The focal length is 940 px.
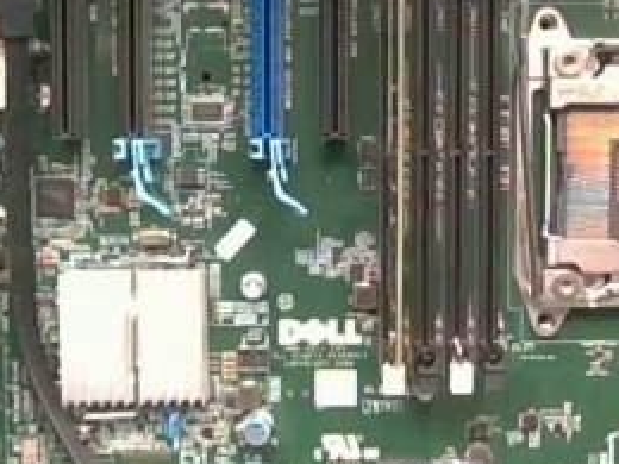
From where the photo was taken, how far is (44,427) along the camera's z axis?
1.002 feet

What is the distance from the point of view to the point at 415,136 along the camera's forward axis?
29.1 centimetres

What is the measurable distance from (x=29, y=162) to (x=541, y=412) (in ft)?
0.591

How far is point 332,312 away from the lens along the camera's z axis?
0.299 meters

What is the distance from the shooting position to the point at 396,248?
28.9 centimetres

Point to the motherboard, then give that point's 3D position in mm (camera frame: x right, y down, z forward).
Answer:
(329, 405), at (7, 55, 300)

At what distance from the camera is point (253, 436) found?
0.975ft

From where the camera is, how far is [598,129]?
288 mm

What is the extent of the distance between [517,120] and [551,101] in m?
0.012

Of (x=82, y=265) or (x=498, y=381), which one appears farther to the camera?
(x=82, y=265)

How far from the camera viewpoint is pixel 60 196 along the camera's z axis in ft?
0.980

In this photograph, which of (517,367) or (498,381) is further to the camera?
(517,367)

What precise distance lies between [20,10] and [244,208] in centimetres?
8.8

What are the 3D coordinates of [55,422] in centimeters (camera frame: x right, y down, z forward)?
(-7.7, 5.8, 29.4)

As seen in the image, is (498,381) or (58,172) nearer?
(498,381)

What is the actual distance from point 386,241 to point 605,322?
7.5cm

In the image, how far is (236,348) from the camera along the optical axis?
30.1 centimetres

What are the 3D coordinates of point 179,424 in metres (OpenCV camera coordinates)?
(-0.040, 0.061, 0.301)
